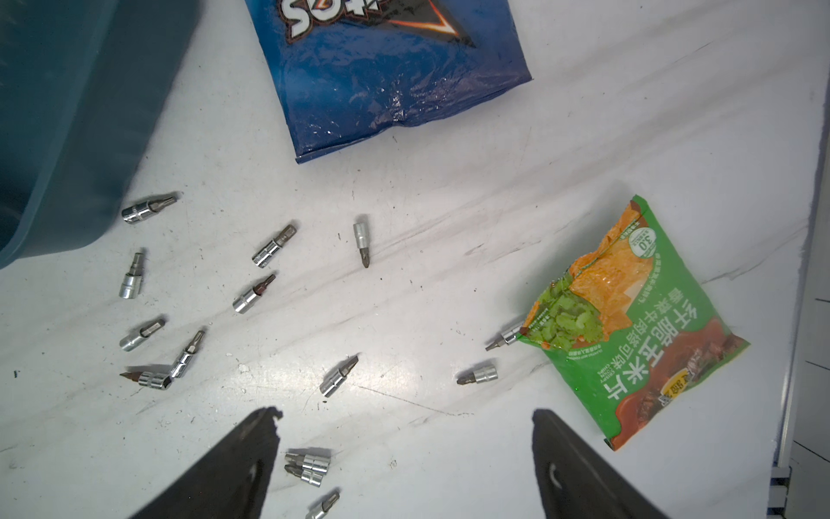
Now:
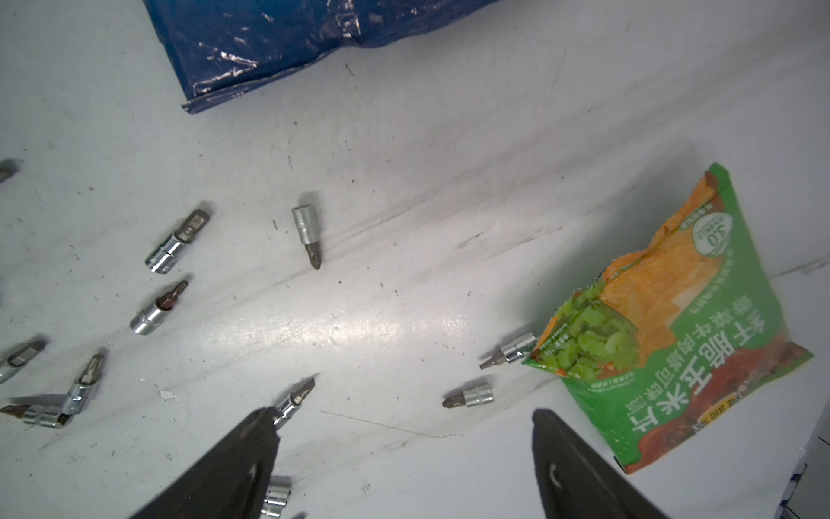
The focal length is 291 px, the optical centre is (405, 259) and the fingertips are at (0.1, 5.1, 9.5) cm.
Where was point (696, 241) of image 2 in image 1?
[631, 246]
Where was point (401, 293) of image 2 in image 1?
[425, 288]
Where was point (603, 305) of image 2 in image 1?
[572, 294]
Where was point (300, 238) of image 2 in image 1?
[357, 244]
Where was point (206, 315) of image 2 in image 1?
[283, 302]
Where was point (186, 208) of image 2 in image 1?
[281, 224]
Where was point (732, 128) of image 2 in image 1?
[650, 174]
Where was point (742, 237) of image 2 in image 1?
[666, 246]
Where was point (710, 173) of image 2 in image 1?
[633, 201]
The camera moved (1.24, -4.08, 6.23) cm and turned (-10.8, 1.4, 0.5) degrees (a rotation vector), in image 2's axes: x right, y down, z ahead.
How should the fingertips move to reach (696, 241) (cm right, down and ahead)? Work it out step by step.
Same point in image 1: (631, 246)
Lens distortion: small
With the camera's turn undone = (631, 246) rotated by (10.8, -1.4, -0.5) degrees = (625, 189)
Shift in x = 625 - 696 = -71 px
Pixels from centre = 625 - 405 = 220 px
Depth = (focal length * move right - pixels from centre * move ahead) / shift = (291 * 1.24 - 220 * 6.23) / (-71) = (360.84 - 1370.6) / (-71) = -1009.76 / (-71) = 14.2 cm
Right of the camera = (x - centre x) * depth / focal length = (696 - 405) * 14.2 / 291 = 14.2 cm
Down from the camera = (y - centre y) * depth / focal length = (241 - 259) * 14.2 / 291 = -0.9 cm
Offset = (right, down, depth) - fingertips = (14.2, -0.9, 14.2) - (0.1, 5.1, 9.5) = (14.1, -6.0, 4.7) cm
Between the fingers? no
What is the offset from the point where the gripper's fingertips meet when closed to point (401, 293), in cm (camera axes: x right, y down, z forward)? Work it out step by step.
Same point in image 1: (425, 288)
Lens distortion: small
With the camera's turn undone = (425, 288) rotated by (10.8, -1.4, -0.5) degrees = (418, 233)
Shift in y = 233 - 293 = -60 px
Pixels from centre = 233 - 259 = -26 px
Depth = (focal length * move down - pixels from centre * move ahead) / shift = (291 * (-4.08) - (-26) * 6.23) / (-60) = (-1187.28 - (-161.98)) / (-60) = -1025.3 / (-60) = 17.1 cm
Right of the camera ≈ -0.2 cm
Down from the camera ≈ 1.8 cm
Offset = (right, down, depth) - fingertips = (-0.2, 1.8, 17.1) - (0.1, 5.1, 9.5) = (-0.3, -3.3, 7.6) cm
Between the fingers? no
